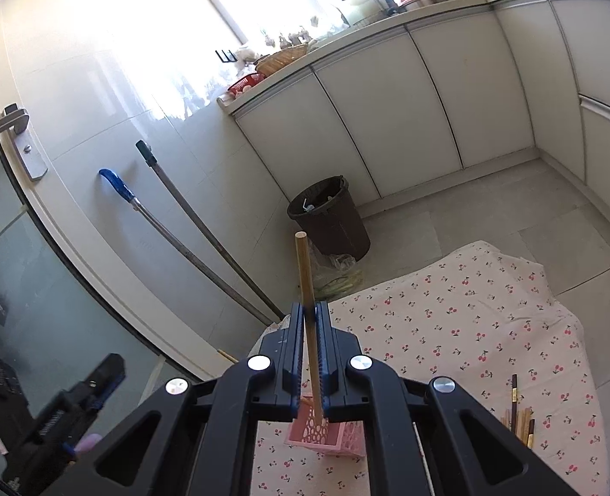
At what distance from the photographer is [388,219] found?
1164 millimetres

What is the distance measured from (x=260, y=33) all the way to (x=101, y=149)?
1390 mm

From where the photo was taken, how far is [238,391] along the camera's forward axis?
0.067 m

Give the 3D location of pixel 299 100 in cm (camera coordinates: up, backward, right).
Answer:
(58.2, -93.7, -2.5)

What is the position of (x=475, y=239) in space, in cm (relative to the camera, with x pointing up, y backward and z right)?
(2.8, -78.5, 59.3)

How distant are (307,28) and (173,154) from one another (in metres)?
1.165

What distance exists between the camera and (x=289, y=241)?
1.143 metres

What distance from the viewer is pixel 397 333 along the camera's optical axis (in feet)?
1.365

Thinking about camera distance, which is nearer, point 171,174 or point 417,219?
point 171,174

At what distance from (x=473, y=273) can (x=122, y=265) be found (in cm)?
62.8

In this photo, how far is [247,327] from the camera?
0.777 meters

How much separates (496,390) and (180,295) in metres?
0.676

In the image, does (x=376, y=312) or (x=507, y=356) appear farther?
(x=376, y=312)

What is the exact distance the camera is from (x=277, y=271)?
101.2 centimetres

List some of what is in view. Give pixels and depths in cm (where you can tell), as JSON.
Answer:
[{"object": "basket", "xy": [337, 438]}, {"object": "cloth", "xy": [466, 328], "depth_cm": 34.6}]

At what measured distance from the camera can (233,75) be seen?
3.737ft

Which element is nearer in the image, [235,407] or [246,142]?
[235,407]

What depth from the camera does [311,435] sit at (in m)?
0.296
